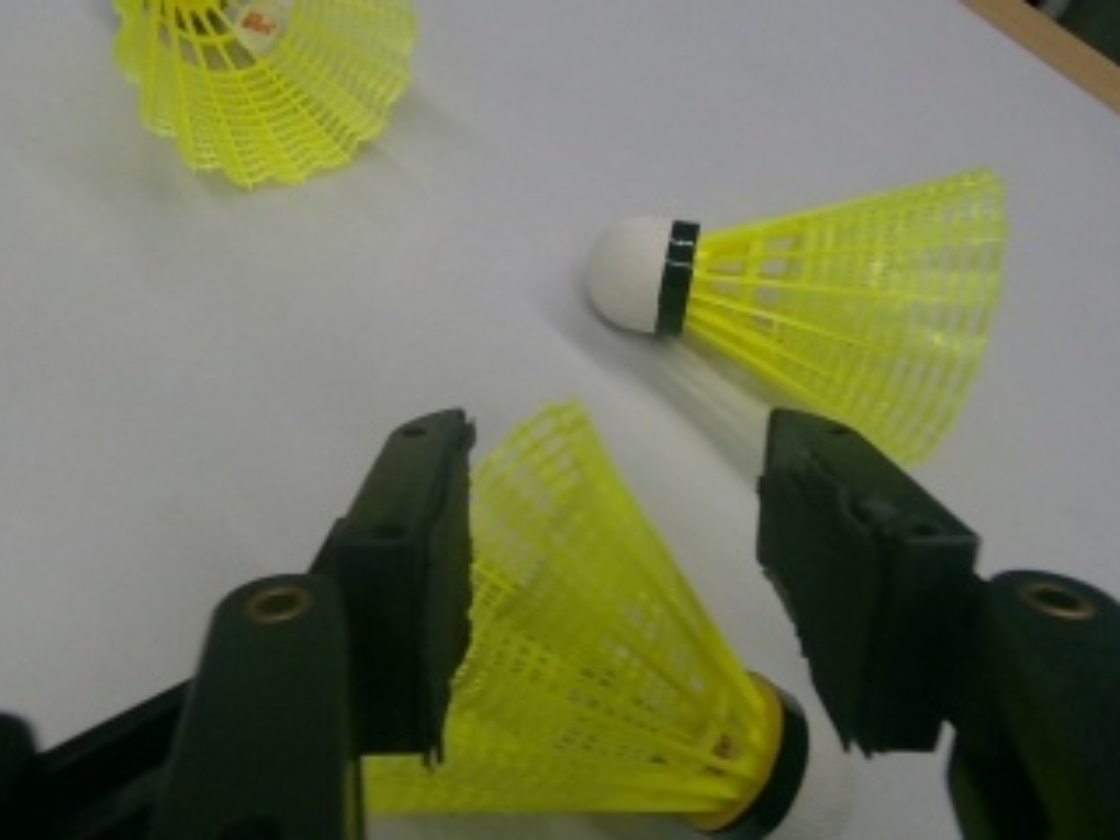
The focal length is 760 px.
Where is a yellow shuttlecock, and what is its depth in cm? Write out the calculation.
Location: (271, 78)
Edge pixels: (141, 92), (400, 92)
Apparent span = 400 − 141 = 259 px
Actual span ≈ 6.1 cm
Distance from the camera = focal length × actual span ÷ apparent span = 760 × 6.1 ÷ 259 = 17.9 cm
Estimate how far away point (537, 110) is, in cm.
21.9
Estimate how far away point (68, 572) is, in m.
0.130
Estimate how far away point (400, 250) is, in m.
0.182
